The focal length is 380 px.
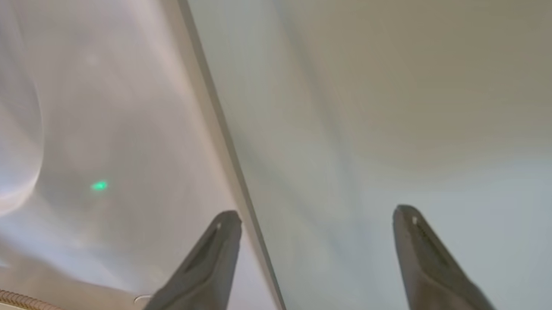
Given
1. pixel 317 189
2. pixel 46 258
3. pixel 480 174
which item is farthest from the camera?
pixel 46 258

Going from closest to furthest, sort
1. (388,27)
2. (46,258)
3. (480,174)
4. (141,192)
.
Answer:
(388,27)
(480,174)
(141,192)
(46,258)

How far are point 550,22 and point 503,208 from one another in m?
0.087

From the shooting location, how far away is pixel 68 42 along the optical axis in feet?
0.531

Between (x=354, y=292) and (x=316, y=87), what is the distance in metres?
0.157

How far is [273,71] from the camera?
14.5 cm

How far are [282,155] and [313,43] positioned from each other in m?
0.058

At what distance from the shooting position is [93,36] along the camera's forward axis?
0.156 meters

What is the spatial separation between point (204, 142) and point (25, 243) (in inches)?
8.85

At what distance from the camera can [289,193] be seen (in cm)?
19.0

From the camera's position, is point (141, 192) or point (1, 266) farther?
point (1, 266)

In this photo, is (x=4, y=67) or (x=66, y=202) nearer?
(x=4, y=67)

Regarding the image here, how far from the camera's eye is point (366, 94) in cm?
14.1

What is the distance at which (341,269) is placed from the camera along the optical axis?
22.6cm

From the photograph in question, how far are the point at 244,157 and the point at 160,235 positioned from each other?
0.340ft

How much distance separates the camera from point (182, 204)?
0.218 meters

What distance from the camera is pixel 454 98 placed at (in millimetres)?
132

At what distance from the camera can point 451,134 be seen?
14.2 centimetres

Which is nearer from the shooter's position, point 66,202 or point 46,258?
point 66,202

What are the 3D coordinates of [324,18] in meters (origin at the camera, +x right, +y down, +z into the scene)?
(0.016, -0.046, 0.126)

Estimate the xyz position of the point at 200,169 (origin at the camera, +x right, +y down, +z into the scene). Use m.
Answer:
(-0.038, 0.008, 0.194)

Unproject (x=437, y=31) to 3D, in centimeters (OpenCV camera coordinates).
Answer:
(5.3, -4.1, 11.8)

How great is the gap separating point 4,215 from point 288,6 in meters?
0.277
